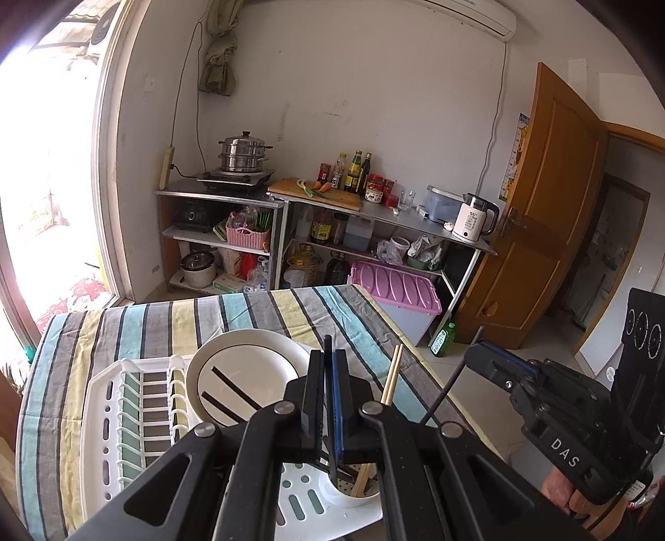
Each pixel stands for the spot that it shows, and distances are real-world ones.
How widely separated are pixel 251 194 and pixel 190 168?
0.584m

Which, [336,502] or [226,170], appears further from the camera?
[226,170]

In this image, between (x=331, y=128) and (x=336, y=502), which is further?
(x=331, y=128)

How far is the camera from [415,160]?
134.4cm

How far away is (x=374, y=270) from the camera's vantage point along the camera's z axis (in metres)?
1.536

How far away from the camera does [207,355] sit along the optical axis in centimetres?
27.3

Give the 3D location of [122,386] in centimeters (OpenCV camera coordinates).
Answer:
(-29.3, 13.5, 25.3)

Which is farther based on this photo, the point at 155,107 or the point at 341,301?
the point at 155,107

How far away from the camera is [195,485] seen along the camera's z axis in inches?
1.69

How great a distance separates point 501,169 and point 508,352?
177.0 centimetres

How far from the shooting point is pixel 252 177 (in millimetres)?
1126

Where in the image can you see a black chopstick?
(328, 362)

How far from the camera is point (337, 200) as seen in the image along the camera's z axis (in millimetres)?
1130

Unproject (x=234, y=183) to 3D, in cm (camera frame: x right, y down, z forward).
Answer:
(-44.7, -50.6, 107.1)

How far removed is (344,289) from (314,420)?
0.523m

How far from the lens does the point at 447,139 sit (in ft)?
4.081

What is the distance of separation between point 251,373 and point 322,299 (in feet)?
0.914

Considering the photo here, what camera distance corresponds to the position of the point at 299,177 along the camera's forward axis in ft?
4.785
